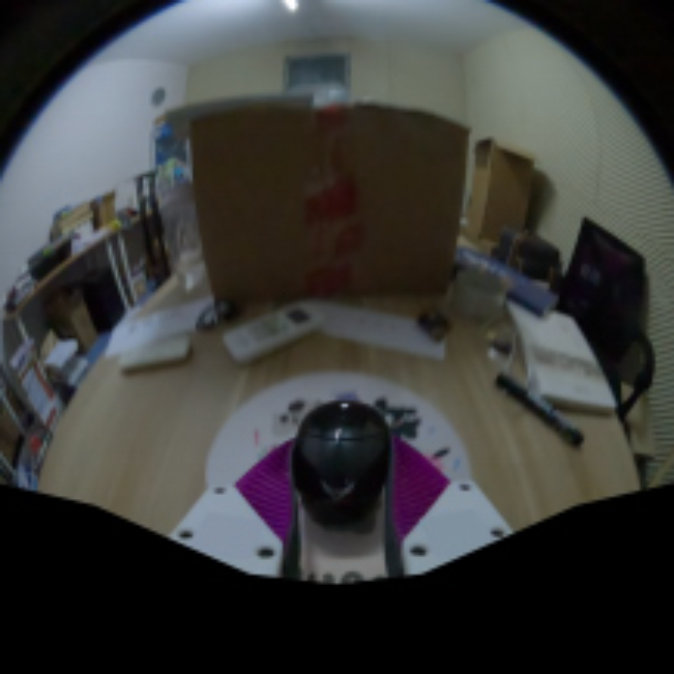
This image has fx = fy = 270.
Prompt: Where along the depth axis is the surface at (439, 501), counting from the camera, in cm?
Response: about 8.4 cm

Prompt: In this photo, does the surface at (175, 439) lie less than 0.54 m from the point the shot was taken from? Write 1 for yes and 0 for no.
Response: 1

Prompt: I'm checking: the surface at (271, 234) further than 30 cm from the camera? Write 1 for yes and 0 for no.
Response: 1

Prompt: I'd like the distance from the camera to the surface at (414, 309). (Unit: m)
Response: about 0.419 m

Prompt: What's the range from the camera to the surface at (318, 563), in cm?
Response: about 13.3 cm

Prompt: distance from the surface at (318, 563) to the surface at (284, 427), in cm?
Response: about 13.2 cm

